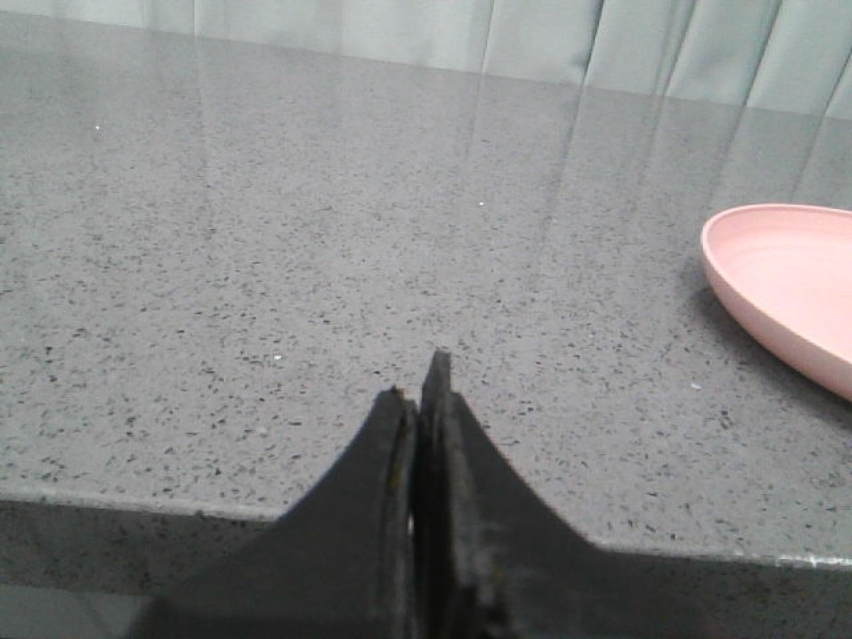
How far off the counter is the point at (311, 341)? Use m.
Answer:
approximately 0.000 m
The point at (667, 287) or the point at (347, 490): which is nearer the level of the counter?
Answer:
the point at (667, 287)
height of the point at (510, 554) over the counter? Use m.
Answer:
approximately 0.091 m
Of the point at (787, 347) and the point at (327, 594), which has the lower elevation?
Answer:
the point at (787, 347)
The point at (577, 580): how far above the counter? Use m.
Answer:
approximately 0.093 m
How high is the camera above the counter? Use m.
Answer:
approximately 0.146 m
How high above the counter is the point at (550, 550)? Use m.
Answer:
approximately 0.090 m
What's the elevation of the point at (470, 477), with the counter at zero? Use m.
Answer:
approximately 0.083 m
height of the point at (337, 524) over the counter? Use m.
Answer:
approximately 0.086 m
